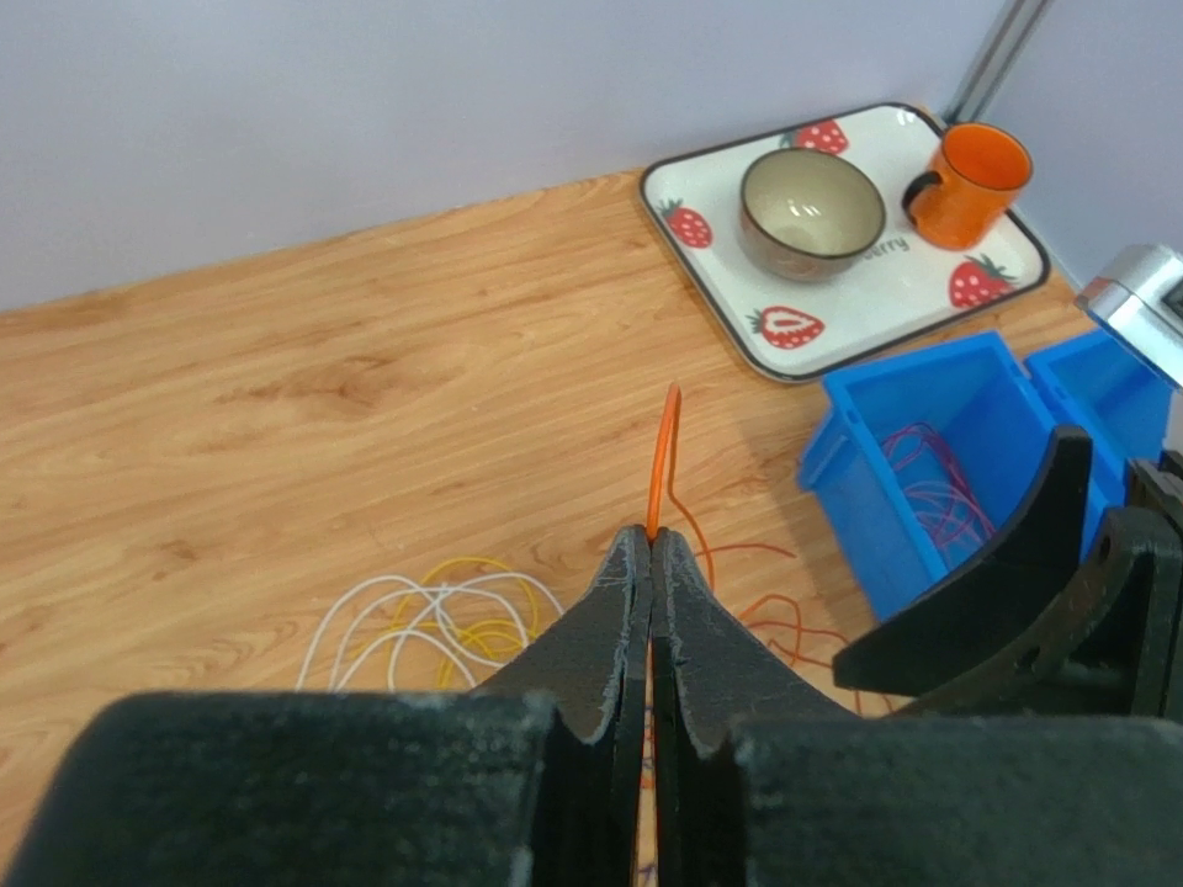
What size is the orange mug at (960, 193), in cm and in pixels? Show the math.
Actual size ≈ 11.8 cm
Edges: (928, 240), (1004, 131)
Size in pixels = √((1004 - 928)² + (240 - 131)²) = 133 px
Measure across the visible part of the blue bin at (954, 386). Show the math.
Actual size ≈ 17.3 cm
Edges: (827, 514), (1035, 391)
Size in pixels = √((1035 - 827)² + (514 - 391)²) = 242 px
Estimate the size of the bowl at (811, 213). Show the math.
Actual size ≈ 12.9 cm
Edges: (741, 213), (886, 217)
Size in pixels = √((886 - 741)² + (217 - 213)²) = 145 px
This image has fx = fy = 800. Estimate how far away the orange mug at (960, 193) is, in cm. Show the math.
Distance = focal length · actual size / size in pixels = 800 · 11.8 / 133 = 71.0 cm
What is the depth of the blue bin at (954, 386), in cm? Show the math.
Distance = focal length · actual size / size in pixels = 800 · 17.3 / 242 = 57.2 cm
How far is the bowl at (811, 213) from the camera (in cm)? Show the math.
Distance = focal length · actual size / size in pixels = 800 · 12.9 / 145 = 71.2 cm
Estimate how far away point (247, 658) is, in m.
0.516
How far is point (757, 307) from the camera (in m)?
0.711
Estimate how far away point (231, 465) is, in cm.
57.4
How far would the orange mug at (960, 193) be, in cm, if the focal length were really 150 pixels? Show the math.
Distance = focal length · actual size / size in pixels = 150 · 11.8 / 133 = 13.3 cm
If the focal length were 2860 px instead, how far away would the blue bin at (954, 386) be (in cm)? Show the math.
Distance = focal length · actual size / size in pixels = 2860 · 17.3 / 242 = 204.5 cm
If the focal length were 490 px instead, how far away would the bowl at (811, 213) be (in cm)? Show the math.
Distance = focal length · actual size / size in pixels = 490 · 12.9 / 145 = 43.6 cm
